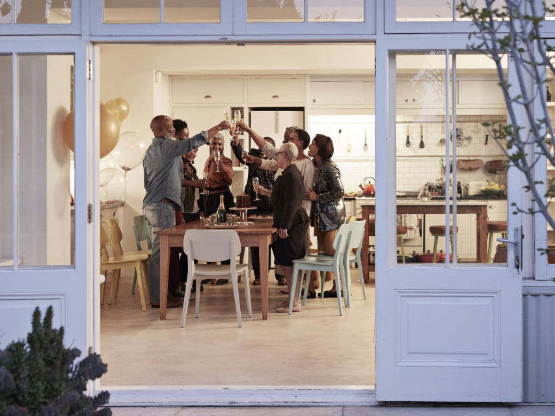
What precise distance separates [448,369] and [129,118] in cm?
632

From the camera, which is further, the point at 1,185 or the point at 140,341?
the point at 140,341

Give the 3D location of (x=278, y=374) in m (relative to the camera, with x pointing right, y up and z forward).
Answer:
(0.00, -1.06, 4.26)

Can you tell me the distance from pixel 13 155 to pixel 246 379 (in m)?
1.91

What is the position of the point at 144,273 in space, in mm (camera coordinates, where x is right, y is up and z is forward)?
(-1410, -701, 7074)

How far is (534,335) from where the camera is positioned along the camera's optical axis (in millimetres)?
3586

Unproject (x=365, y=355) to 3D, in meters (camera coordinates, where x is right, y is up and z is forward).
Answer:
(0.63, -1.05, 4.79)

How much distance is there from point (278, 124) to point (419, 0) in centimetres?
608

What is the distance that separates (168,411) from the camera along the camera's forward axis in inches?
139

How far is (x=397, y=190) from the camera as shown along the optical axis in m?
3.61

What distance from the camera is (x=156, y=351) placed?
4920 mm

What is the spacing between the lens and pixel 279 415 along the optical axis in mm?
3460

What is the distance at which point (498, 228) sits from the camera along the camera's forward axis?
3.58 metres

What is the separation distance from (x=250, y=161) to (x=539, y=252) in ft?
14.4

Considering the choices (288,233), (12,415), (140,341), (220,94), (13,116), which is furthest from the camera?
(220,94)

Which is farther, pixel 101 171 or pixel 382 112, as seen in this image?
pixel 101 171

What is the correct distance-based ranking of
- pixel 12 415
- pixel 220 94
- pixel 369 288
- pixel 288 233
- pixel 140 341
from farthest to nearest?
pixel 220 94 → pixel 369 288 → pixel 288 233 → pixel 140 341 → pixel 12 415

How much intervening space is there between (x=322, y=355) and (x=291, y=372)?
1.68ft

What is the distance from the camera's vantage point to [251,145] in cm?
953

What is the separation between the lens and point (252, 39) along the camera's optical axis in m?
3.57

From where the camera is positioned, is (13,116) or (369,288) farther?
(369,288)

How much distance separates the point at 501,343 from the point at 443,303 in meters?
0.36

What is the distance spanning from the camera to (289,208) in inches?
239
